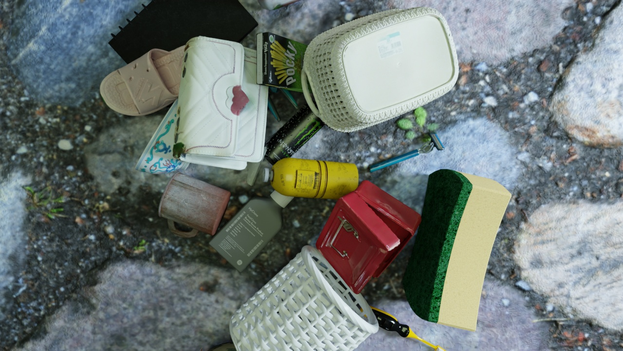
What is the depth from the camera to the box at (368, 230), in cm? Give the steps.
Opposite edges: (411, 208), (348, 285)
Real span parallel to the image plane ≈ 17.5 cm
Apparent span = √((411 - 348)² + (285 - 208)²) = 99 px
Focal length ≈ 450 px
Distance = focal length · real span / apparent span = 450 · 17.5 / 99 = 79.5 cm
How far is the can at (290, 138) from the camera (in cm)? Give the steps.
Opposite edges: (267, 160), (314, 114)
Real span parallel to the image plane ≈ 12.1 cm
Apparent span = √((314 - 267)² + (160 - 114)²) = 66 px
Distance = focal length · real span / apparent span = 450 · 12.1 / 66 = 82.5 cm
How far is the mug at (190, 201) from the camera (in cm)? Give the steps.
Opposite edges: (161, 197), (221, 220)
Real span parallel to the image plane ≈ 11.8 cm
Apparent span = √((221 - 161)² + (220 - 197)²) = 64 px
Distance = focal length · real span / apparent span = 450 · 11.8 / 64 = 83.0 cm
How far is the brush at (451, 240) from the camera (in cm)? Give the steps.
Opposite edges: (472, 175), (435, 323)
Real span parallel to the image plane ≈ 26.1 cm
Apparent span = √((472 - 435)² + (323 - 175)²) = 153 px
Distance = focal length · real span / apparent span = 450 · 26.1 / 153 = 76.8 cm
